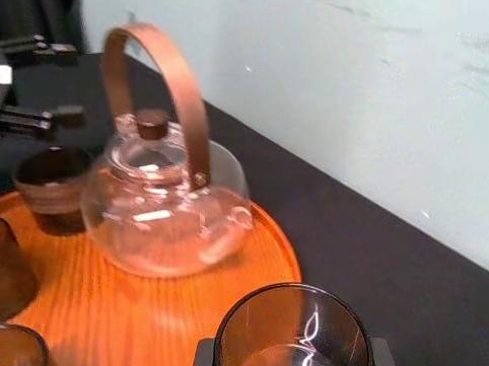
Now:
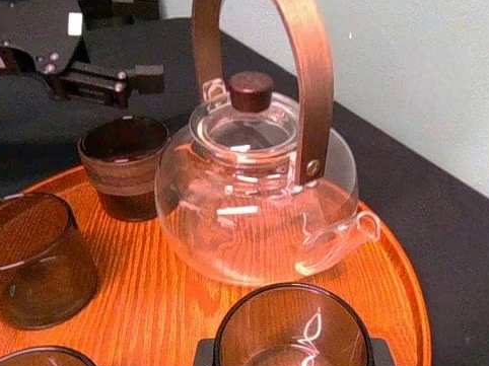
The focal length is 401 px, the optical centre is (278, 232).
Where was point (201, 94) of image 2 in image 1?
[115, 125]
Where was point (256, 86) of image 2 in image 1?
[155, 120]
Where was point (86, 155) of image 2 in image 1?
[20, 182]
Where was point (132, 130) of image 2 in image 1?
[59, 158]
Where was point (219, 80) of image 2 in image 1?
[129, 115]
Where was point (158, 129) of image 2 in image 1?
[82, 156]
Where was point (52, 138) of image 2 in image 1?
out of view
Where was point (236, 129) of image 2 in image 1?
[145, 153]
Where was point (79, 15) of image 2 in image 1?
[7, 67]
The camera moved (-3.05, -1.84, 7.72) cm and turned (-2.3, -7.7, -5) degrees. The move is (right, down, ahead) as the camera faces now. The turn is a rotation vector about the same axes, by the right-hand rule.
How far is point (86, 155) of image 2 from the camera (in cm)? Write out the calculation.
In image 1: (20, 182)
Lens distortion: small
With the camera's turn undone = (20, 182) rotated by (2.3, 7.7, 5) degrees = (95, 151)
Shift in x = 95 - 86 = 9 px, too small to triangulate
Estimated depth: about 29.3 cm
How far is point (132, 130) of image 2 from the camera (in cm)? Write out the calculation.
In image 1: (59, 158)
Lens distortion: small
With the camera's turn undone = (59, 158) rotated by (2.3, 7.7, 5) degrees = (130, 131)
Shift in x = 130 - 132 = -2 px, too small to triangulate
Estimated depth: about 33.5 cm
